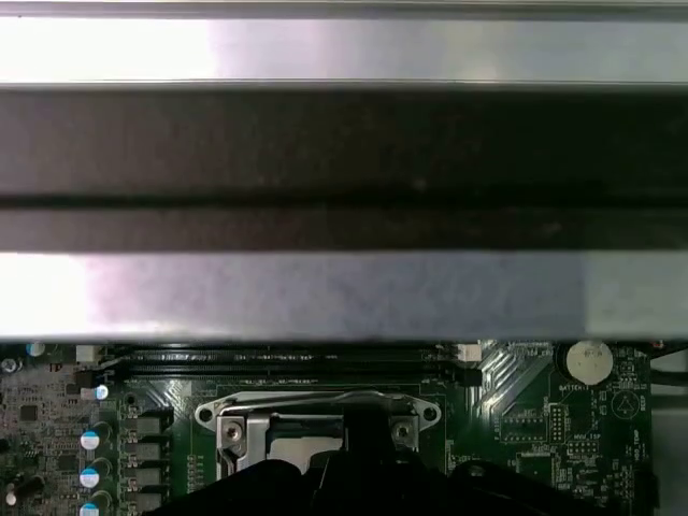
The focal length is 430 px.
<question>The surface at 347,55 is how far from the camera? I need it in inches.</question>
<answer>8.2 inches from the camera.</answer>
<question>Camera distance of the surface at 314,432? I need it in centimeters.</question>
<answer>It's roughly 17.3 centimeters from the lens.</answer>
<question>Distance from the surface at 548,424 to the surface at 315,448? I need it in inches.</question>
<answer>They're about 3.9 inches apart.</answer>
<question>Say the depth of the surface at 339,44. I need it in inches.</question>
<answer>8.1 inches from the camera.</answer>
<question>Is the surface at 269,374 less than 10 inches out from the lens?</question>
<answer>yes</answer>
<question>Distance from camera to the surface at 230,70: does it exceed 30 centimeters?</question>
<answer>no</answer>
